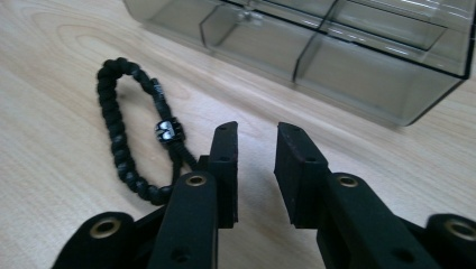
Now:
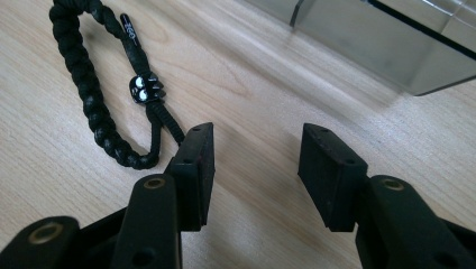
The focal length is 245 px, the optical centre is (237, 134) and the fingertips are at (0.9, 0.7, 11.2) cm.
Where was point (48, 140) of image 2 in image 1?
[65, 184]
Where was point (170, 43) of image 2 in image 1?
[191, 99]
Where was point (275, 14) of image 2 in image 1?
[278, 74]
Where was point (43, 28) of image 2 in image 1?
[83, 92]
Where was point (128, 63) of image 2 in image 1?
[155, 114]
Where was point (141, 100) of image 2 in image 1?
[164, 139]
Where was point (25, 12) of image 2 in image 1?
[71, 82]
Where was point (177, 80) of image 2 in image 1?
[197, 127]
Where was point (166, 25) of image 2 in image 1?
[188, 87]
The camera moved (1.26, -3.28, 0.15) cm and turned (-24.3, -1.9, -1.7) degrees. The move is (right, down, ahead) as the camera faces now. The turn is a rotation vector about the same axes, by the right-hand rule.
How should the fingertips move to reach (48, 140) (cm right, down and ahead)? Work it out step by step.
Match in image 1: (65, 184)
Lens distortion: small
Corrected for the turn = (65, 184) rotated by (24.3, 1.9, 1.7) degrees = (76, 74)
Shift in y = 74 − 140 = -66 px
Pixels from centre = 74 − 134 = -60 px
Depth = (focal length × move down − pixels from centre × move ahead) ÷ shift = (245 × (-3.28) − (-60) × 0.15) ÷ (-66) = (-803.6 − (-9)) ÷ (-66) = -794.6 ÷ (-66) = 12.0 cm
Right of the camera = (x − centre x) × depth ÷ focal length = (48 − 237) × 12.0 ÷ 245 = -9.3 cm
Down from the camera = (y − centre y) × depth ÷ focal length = (140 − 134) × 12.0 ÷ 245 = 0.3 cm
From the fingertips = (right, down, depth) − fingertips = (-9.3, 0.3, 12.0) − (0.9, 0.7, 11.2) = (-10.2, -0.4, 0.8) cm
Is that point where the fingertips would close? no
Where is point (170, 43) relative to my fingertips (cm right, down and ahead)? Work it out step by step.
Match in image 1: (191, 99)
Lens distortion: small
Corrected for the turn = (191, 99) rotated by (24.3, 1.9, 1.7) degrees = (195, -23)
Shift in y = -23 − 43 = -66 px
Pixels from centre = -23 − 134 = -157 px
Depth = (focal length × move down − pixels from centre × move ahead) ÷ shift = (245 × (-3.28) − (-157) × 0.15) ÷ (-66) = (-803.6 − (-23.55)) ÷ (-66) = -780.05 ÷ (-66) = 11.8 cm
Right of the camera = (x − centre x) × depth ÷ focal length = (170 − 237) × 11.8 ÷ 245 = -3.2 cm
Down from the camera = (y − centre y) × depth ÷ focal length = (43 − 134) × 11.8 ÷ 245 = -4.4 cm
From the fingertips = (right, down, depth) − fingertips = (-3.2, -4.4, 11.8) − (0.9, 0.7, 11.2) = (-4.1, -5.1, 0.6) cm
Is that point where the fingertips would close? no
